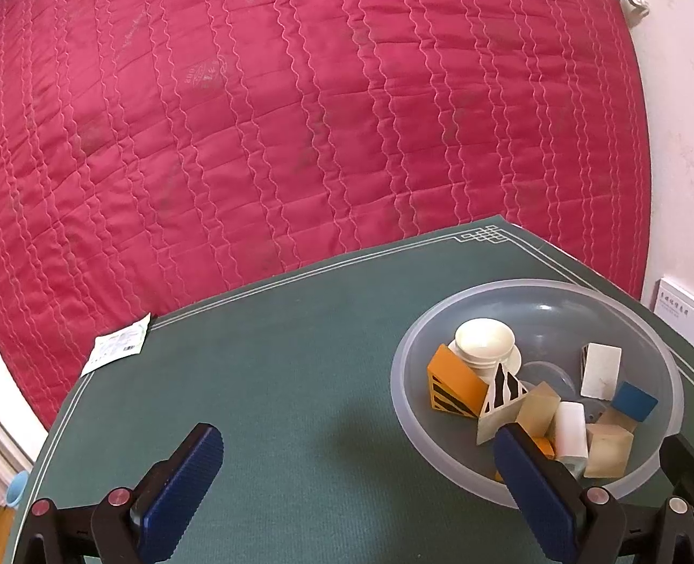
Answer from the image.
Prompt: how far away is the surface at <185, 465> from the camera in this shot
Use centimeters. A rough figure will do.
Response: 7 centimeters.

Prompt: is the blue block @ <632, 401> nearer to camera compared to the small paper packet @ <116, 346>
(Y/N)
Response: Y.

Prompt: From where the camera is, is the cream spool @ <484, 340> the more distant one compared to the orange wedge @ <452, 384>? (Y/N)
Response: Y.

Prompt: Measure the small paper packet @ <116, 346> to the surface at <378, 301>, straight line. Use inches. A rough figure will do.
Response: 17 inches.

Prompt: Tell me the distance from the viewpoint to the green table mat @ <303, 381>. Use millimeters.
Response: 291 millimeters.

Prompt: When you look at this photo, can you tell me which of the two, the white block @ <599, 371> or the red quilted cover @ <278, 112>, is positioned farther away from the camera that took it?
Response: The red quilted cover.

